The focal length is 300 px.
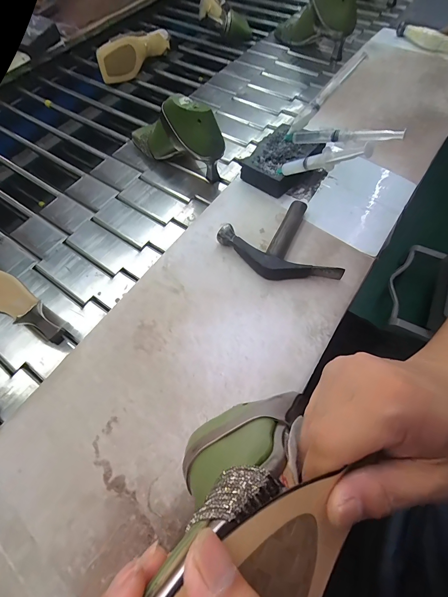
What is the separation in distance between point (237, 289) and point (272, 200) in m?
0.167

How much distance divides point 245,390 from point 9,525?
257 millimetres

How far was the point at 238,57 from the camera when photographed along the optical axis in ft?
2.686

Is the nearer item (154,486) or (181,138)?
(154,486)

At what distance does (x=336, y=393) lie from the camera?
17.2 cm

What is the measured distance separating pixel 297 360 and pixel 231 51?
91.2cm

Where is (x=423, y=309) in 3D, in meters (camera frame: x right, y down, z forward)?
(0.805, 0.043, 1.203)

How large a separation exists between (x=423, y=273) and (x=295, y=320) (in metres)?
1.020

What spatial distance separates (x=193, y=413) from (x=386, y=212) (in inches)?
15.84

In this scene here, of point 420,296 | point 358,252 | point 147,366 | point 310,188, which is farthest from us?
point 420,296

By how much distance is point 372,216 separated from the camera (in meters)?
0.448

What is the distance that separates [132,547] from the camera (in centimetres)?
26.7

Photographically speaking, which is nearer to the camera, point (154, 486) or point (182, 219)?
point (154, 486)

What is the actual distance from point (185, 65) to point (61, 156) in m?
0.449

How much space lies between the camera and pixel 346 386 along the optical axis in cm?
17.1

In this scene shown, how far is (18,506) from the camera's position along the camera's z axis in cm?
28.6

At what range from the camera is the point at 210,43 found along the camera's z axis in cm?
89.5

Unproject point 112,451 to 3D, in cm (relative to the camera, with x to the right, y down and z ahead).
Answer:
(-11.5, 15.8, 30.7)

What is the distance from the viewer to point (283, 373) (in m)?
0.341

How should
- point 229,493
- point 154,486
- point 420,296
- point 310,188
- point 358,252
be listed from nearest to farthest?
point 229,493, point 154,486, point 358,252, point 310,188, point 420,296

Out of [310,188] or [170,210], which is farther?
[170,210]

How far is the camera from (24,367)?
1.352 feet

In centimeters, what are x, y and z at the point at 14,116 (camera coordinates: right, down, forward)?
(-50.7, -44.0, 72.1)
